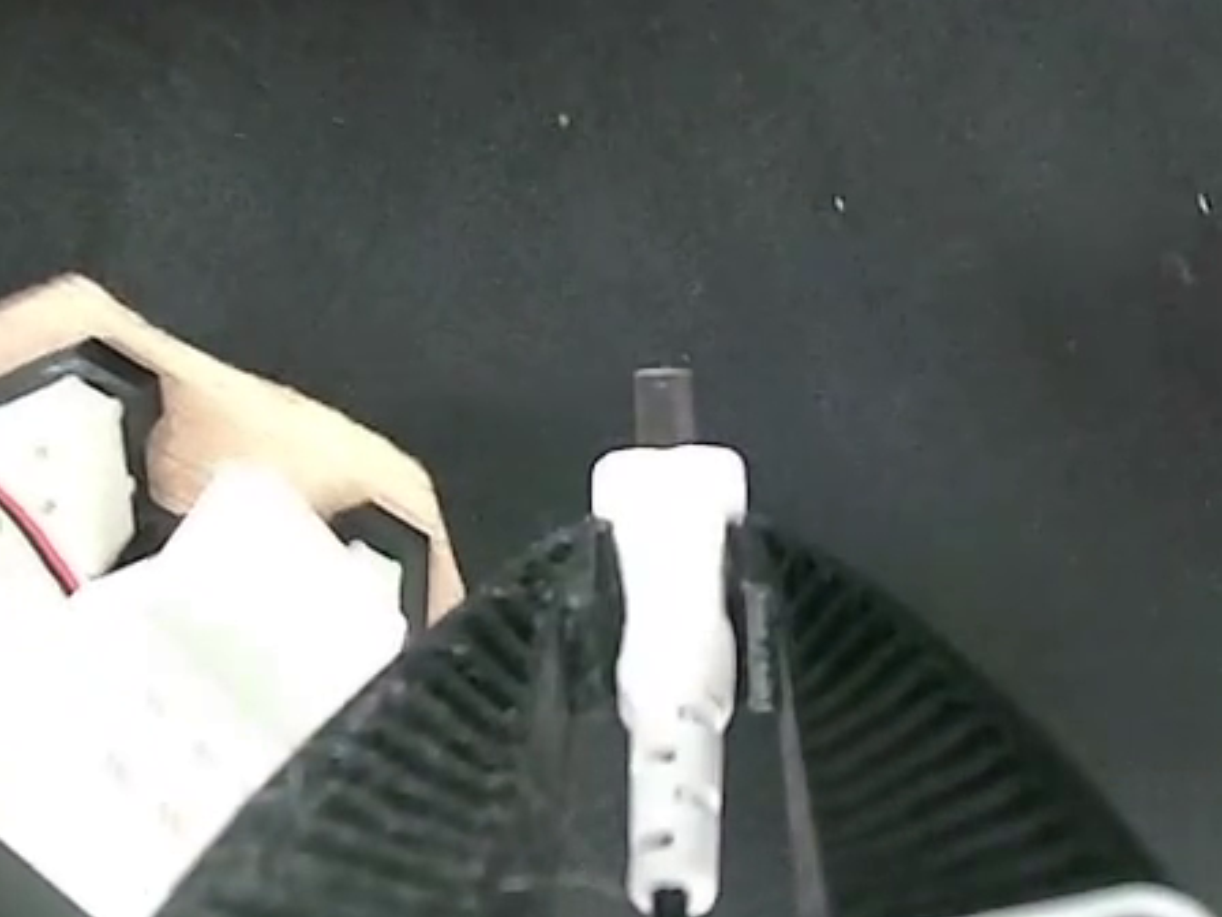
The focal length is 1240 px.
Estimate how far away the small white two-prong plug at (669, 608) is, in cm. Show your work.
Real size ≈ 4.6 cm
Edges: (669, 448), (669, 885)
Size in pixels = 885 - 448 = 437 px
Distance from the camera = focal length × real size / size in pixels = 1240 × 4.6 / 437 = 13.1 cm
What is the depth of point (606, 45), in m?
0.19
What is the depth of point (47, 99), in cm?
18.9
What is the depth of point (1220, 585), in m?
0.23
